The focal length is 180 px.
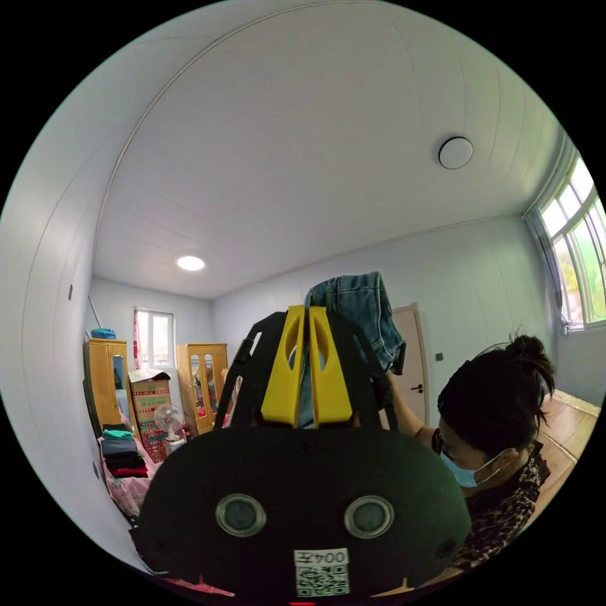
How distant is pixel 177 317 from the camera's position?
3759 mm

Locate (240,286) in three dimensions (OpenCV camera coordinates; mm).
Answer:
(-1616, -516, 4081)

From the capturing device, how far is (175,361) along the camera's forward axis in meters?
3.493

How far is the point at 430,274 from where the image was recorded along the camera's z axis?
7.890ft

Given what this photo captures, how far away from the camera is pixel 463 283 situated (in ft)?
7.020

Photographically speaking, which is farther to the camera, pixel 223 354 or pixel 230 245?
pixel 223 354

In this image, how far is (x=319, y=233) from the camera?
246.4 cm

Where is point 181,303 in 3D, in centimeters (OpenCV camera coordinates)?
(-322.8, -12.8, 388.9)

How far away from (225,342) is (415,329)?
4.233m

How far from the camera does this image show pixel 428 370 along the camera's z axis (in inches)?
88.30

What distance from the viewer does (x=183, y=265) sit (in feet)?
8.616

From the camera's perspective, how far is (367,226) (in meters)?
2.360

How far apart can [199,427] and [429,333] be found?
478.8 cm

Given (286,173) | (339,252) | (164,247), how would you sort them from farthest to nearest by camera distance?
(339,252), (164,247), (286,173)

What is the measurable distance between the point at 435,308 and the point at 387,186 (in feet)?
6.188

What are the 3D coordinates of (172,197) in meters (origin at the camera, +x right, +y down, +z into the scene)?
(-1.403, -1.151, 1.300)

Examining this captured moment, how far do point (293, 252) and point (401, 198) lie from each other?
186.0cm

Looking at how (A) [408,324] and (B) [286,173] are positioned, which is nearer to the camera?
(B) [286,173]

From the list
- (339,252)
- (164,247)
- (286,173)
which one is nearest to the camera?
(286,173)

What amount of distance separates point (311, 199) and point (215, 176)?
1056 millimetres

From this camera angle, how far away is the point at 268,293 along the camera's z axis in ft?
12.337

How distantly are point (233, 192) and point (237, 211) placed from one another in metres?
0.285

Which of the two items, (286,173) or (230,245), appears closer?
(286,173)
